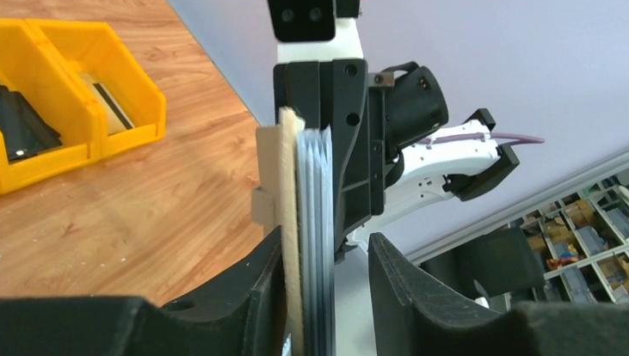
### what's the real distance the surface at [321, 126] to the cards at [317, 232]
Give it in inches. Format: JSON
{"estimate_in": 4.5}

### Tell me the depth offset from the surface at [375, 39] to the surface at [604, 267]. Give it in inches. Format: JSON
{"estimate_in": 142.4}

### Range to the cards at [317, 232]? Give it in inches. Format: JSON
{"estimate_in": 4.4}

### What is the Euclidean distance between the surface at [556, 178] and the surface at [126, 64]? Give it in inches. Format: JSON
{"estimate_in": 34.0}

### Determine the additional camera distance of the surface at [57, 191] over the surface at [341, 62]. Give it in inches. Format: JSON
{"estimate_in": 9.7}

